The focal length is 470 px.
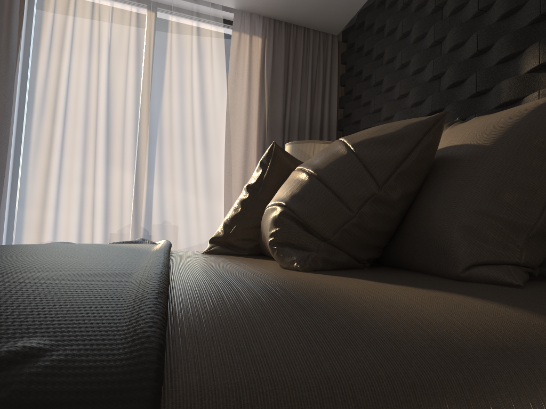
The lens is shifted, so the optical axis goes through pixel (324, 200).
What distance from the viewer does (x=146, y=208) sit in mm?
3470

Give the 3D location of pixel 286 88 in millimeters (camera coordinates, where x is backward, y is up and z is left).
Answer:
(-4084, 974, 330)

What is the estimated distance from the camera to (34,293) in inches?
22.3

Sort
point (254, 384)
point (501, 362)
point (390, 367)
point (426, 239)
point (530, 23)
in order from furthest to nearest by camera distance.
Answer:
point (530, 23) > point (426, 239) > point (501, 362) > point (390, 367) > point (254, 384)

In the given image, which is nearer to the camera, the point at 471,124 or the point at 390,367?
the point at 390,367

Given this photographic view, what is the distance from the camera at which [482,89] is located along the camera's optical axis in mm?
2151

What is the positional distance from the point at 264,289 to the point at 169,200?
3.03m

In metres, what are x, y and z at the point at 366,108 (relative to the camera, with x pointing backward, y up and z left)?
(-3.58, 0.70, -0.32)

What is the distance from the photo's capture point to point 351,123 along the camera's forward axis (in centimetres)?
387

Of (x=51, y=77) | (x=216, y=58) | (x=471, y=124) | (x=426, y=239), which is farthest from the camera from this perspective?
(x=216, y=58)

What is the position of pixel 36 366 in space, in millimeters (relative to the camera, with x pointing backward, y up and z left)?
(-409, -146, 252)

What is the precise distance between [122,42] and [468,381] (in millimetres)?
3614

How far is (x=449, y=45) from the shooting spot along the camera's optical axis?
2.44 metres

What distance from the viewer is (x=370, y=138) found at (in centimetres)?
118

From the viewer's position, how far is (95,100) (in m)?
3.35

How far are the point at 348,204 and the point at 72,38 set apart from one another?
3.11 m

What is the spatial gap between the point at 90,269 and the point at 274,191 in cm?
84

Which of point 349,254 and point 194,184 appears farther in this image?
point 194,184

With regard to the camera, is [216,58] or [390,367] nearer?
[390,367]

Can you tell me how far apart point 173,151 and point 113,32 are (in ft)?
3.11

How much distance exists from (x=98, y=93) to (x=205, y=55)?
85cm

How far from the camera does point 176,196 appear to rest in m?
3.63

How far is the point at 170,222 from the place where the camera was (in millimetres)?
3567
